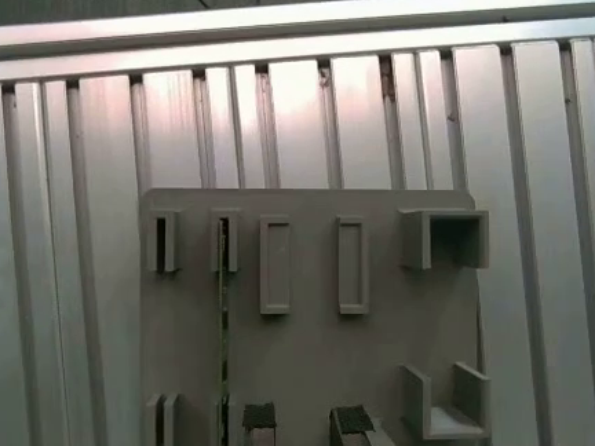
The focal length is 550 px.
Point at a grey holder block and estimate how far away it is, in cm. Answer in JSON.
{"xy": [462, 419], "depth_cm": 31.1}
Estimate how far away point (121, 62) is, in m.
0.34
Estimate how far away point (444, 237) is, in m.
0.34
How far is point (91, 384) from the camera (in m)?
0.34
